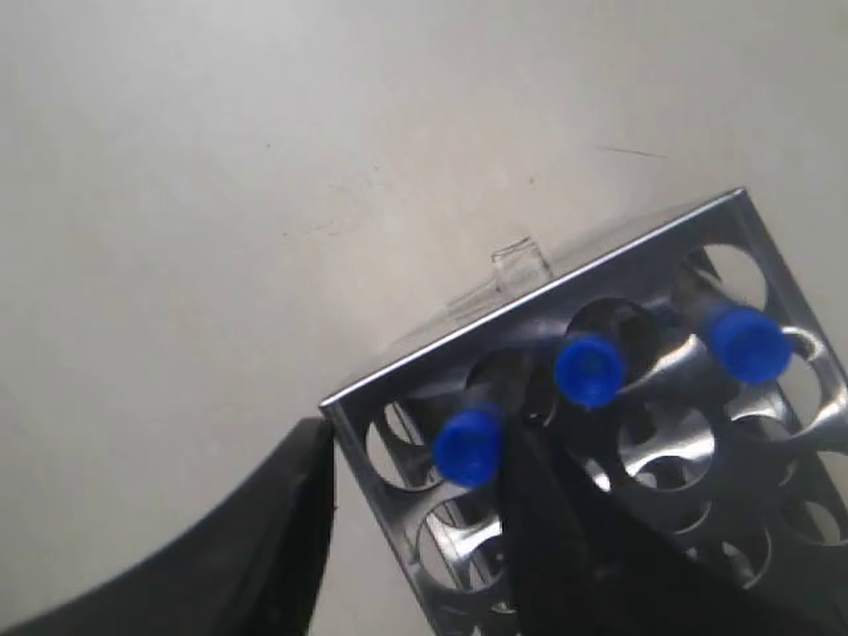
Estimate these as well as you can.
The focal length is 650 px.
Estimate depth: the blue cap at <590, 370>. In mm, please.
115 millimeters
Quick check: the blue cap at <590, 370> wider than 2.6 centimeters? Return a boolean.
false
